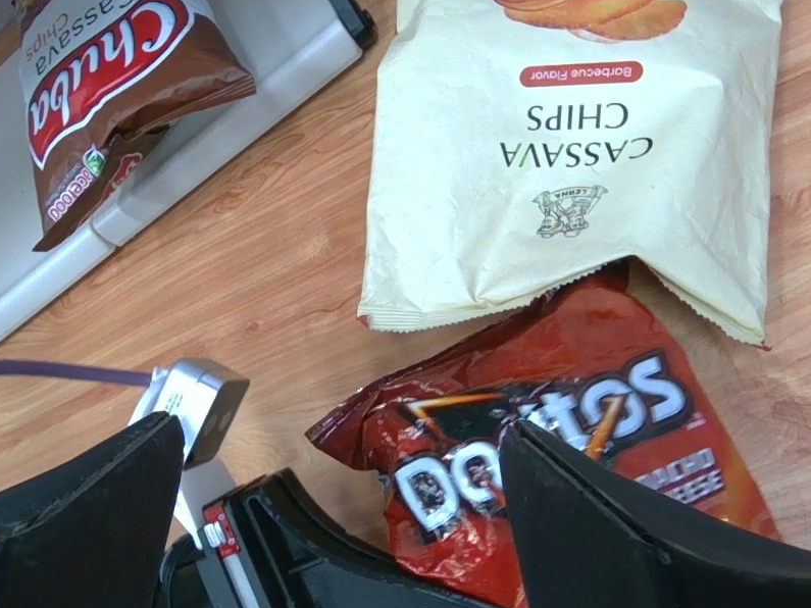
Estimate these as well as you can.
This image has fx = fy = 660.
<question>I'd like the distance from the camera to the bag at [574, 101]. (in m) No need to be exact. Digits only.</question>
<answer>0.29</answer>
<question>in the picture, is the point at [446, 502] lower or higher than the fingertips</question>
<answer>Lower</answer>
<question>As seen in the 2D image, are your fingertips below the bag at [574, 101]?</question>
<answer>Yes</answer>
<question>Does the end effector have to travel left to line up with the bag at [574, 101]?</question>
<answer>No</answer>
